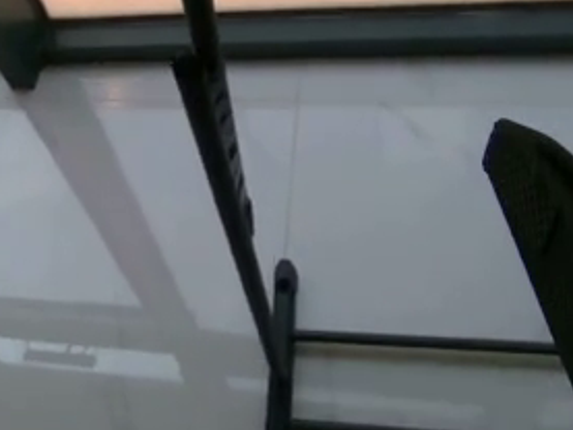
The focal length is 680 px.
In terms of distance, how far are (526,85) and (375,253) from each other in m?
0.363

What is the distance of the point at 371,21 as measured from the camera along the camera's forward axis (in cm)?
111.1

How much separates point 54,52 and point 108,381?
1.919ft

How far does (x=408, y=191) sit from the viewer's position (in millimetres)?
1016

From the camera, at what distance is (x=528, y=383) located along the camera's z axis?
90.1 centimetres

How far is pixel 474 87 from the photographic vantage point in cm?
108.7

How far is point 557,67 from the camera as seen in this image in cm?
109.1

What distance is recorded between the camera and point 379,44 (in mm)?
1097

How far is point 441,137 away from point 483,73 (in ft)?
0.443

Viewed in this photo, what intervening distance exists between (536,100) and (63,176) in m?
0.733

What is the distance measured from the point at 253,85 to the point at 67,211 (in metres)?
0.367

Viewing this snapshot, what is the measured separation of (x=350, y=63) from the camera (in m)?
1.114

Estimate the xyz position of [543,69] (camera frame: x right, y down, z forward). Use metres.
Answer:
(0.386, -0.227, 1.091)

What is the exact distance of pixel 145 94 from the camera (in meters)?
1.104

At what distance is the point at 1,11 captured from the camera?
100.4 cm

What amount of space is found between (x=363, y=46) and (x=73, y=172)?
0.507 meters

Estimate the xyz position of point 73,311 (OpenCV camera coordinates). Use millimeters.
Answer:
(-300, 136, 931)

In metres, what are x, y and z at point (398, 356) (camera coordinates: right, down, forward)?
(0.138, 0.178, 0.915)
